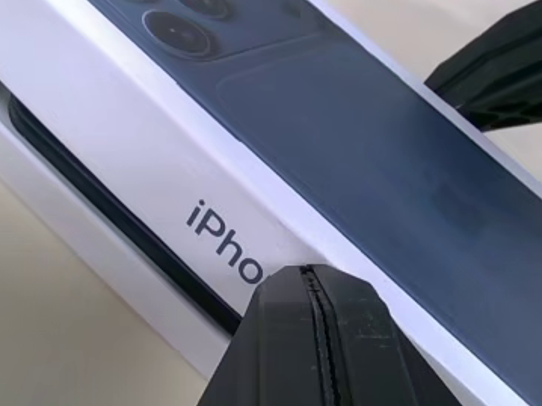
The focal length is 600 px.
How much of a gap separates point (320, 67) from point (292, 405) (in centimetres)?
9.8

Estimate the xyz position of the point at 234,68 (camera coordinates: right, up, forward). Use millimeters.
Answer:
(-7, 27, 121)

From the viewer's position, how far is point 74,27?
0.107m

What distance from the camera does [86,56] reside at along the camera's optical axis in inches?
4.20

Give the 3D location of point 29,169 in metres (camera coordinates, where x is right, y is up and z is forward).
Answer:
(-0.052, 0.007, 0.127)

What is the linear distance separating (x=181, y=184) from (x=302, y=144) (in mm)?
25

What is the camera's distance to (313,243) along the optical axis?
0.097 meters

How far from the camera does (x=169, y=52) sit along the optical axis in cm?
11.4

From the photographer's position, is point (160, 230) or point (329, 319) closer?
point (329, 319)

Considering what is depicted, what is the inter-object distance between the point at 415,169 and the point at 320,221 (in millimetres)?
40

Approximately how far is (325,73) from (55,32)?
0.204 ft

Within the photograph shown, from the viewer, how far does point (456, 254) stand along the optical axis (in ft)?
0.377

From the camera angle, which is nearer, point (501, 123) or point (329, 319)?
point (329, 319)

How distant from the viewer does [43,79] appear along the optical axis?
114 millimetres

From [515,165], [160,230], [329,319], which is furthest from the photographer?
[515,165]

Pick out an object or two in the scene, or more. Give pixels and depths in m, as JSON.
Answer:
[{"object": "phone", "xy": [112, 216], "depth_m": 0.120}, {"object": "white box", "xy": [159, 304], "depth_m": 0.124}]

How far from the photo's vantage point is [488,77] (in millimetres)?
174

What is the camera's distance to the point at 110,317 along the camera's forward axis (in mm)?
128
